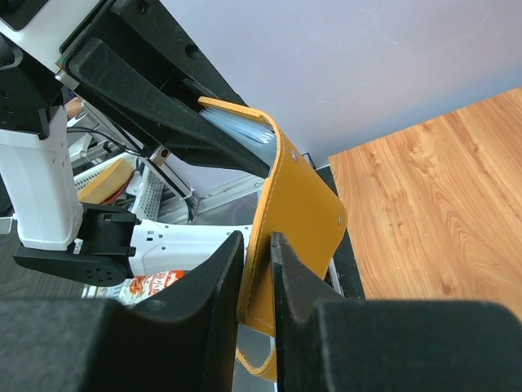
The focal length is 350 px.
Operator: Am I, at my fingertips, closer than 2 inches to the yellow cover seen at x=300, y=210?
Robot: yes
